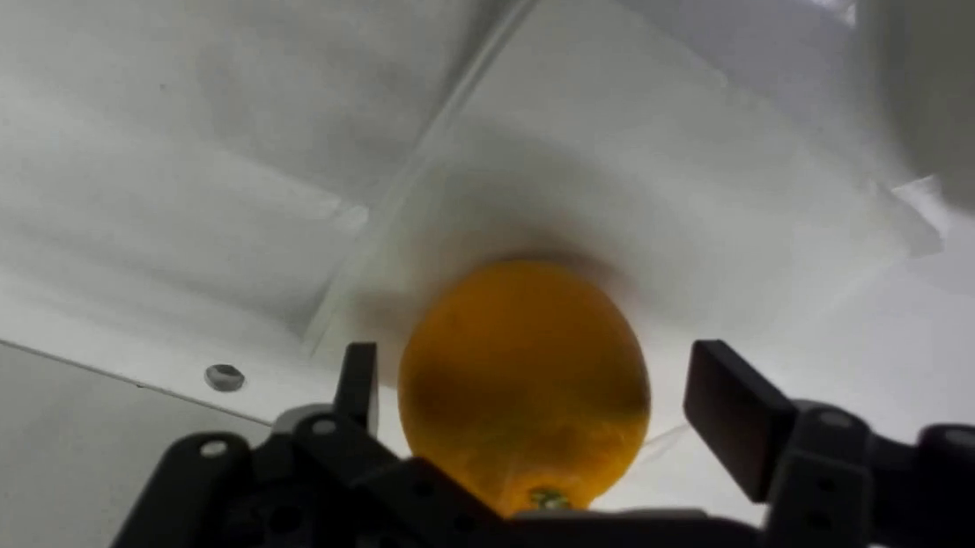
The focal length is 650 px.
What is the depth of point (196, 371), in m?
0.209
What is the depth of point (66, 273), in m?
0.187
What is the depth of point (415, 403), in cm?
15.7
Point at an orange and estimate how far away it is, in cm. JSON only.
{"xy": [522, 369], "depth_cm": 14.3}
